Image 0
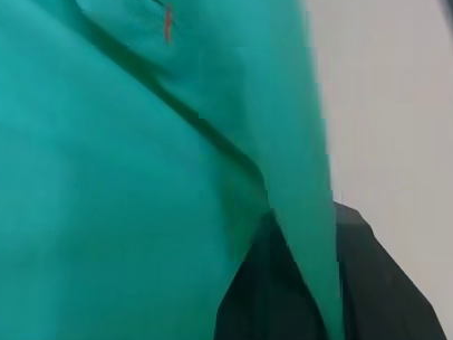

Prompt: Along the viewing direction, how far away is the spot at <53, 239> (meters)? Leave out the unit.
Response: 0.102

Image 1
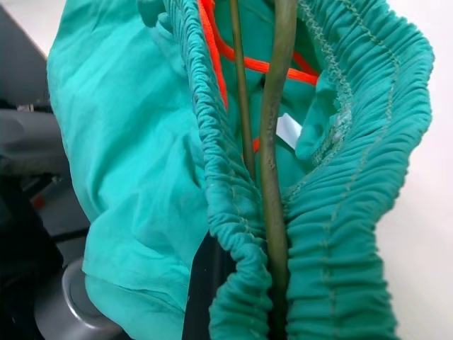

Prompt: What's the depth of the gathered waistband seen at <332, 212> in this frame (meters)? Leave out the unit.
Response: 0.067

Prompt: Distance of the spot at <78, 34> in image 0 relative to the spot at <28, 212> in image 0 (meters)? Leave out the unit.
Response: 0.045

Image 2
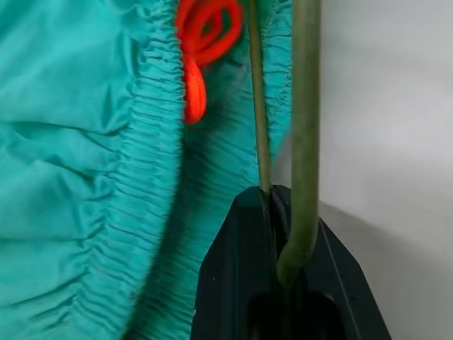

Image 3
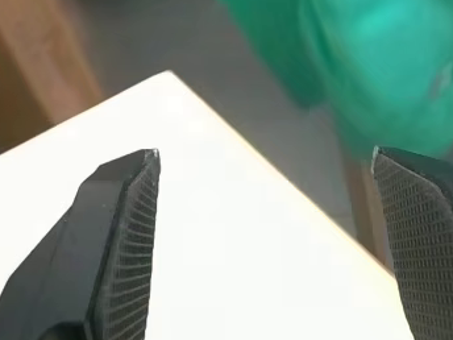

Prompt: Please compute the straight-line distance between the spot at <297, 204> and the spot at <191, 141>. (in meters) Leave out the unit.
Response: 0.108

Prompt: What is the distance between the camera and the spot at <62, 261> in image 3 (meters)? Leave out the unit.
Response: 0.068

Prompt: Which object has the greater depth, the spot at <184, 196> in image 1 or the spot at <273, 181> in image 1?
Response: spot at <184, 196> in image 1

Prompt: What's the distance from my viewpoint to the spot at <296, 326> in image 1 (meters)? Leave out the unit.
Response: 0.061

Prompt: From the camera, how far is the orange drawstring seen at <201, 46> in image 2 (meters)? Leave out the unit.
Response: 0.090

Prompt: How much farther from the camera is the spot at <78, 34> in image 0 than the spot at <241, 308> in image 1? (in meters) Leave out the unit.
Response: 0.054

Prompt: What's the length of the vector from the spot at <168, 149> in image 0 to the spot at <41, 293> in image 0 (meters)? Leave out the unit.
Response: 0.041

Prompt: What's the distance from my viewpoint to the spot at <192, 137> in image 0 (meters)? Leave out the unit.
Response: 0.105

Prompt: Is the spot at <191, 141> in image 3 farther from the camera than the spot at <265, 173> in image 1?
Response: Yes.

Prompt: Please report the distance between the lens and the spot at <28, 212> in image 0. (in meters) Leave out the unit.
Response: 0.104

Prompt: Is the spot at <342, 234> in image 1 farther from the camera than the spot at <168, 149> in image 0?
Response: No.

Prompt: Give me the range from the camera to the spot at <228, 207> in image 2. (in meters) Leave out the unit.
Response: 0.096

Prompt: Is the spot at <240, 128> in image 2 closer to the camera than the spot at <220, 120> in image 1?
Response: No.

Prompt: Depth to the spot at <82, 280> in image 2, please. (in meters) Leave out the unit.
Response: 0.087

